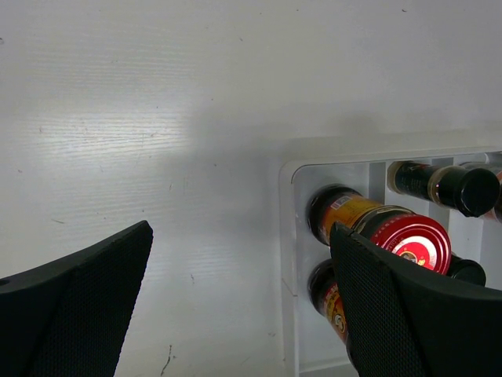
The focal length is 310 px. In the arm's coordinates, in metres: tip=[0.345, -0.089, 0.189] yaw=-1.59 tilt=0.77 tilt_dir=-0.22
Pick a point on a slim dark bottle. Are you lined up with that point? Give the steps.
Slim dark bottle: pixel (469, 192)
Going straight down, the gripper lands at: (214, 184)
Error right in the image: about 0.201 m
Error up in the image: about 0.004 m
Image right, in the arm's axes = (cos(yaw), sin(yaw)) = (cos(-1.59), sin(-1.59)) = (-0.019, -1.000)
Image up, in the arm's axes = (-sin(yaw), cos(yaw)) = (1.000, -0.019)
Move = error right * image right + error up * image up = 0.201 * (-0.019, -1.000) + 0.004 * (1.000, -0.019) = (0.000, -0.201) m
Target = tip + move = (0.345, -0.089) + (0.000, -0.201) = (0.345, -0.290) m
Length of the move = sqrt(0.000^2 + (-0.201)^2) = 0.201 m
Lined up (within 0.02 m)? 0.201 >= 0.02, so no
